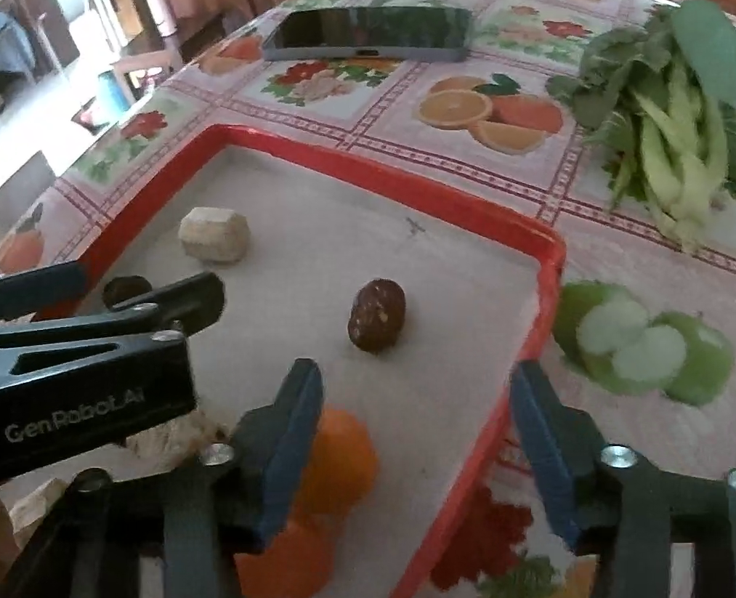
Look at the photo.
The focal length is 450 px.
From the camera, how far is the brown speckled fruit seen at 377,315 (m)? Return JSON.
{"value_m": 0.166}

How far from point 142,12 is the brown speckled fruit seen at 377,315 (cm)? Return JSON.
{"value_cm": 197.4}

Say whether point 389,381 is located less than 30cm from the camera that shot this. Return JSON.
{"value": true}

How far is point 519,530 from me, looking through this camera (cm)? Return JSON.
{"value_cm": 13.2}

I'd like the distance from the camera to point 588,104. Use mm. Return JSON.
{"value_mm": 216}

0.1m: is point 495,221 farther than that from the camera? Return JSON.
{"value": true}

